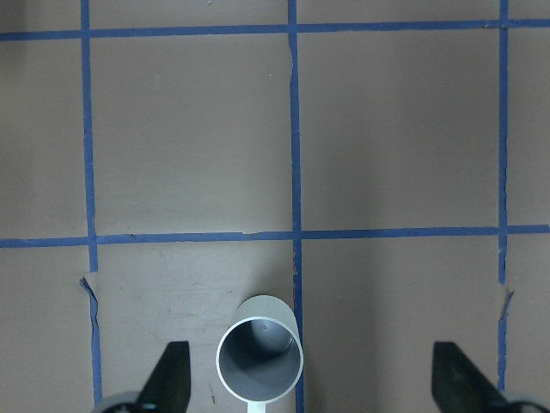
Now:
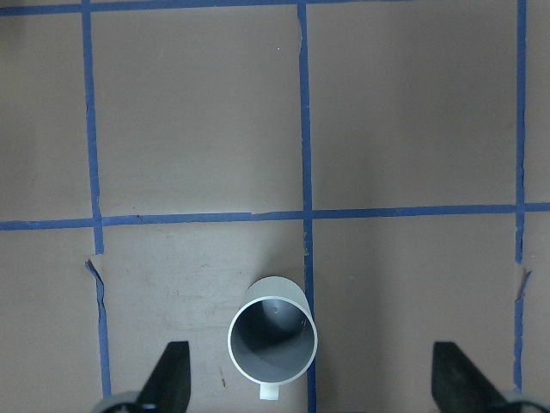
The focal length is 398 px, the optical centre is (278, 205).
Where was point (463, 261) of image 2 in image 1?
[448, 281]
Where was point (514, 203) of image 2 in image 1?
[497, 225]
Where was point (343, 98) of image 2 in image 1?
[332, 123]
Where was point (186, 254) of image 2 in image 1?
[178, 272]
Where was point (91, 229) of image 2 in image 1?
[86, 247]
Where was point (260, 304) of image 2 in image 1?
[249, 323]
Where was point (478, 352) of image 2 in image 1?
hidden
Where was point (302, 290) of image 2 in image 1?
[291, 309]
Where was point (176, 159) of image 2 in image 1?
[170, 180]
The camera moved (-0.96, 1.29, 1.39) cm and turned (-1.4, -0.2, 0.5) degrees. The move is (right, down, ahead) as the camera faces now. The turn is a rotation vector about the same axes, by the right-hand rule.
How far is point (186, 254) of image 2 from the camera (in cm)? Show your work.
Same point in image 1: (178, 272)
Lens distortion: small
Without the rotation = (178, 272) rotated by (1.4, 0.2, -0.5) degrees = (180, 263)
Disparity in y = 263 - 254 = 9 px, too small to triangulate
Depth by eye ~ 45.7 cm
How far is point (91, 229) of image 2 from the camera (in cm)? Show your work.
Same point in image 1: (86, 247)
Lens distortion: small
Without the rotation = (86, 247) rotated by (1.4, 0.2, -0.5) degrees = (88, 239)
Disparity in y = 239 - 229 = 10 px
Pixels from centre = 239 - 205 = 34 px
Depth = (focal length * move down - pixels from centre * move ahead) / disparity = (398 * 1.29 - 34 * 1.39) / 10 = (513.42 - 47.26) / 10 = 466.16 / 10 = 46.6 cm
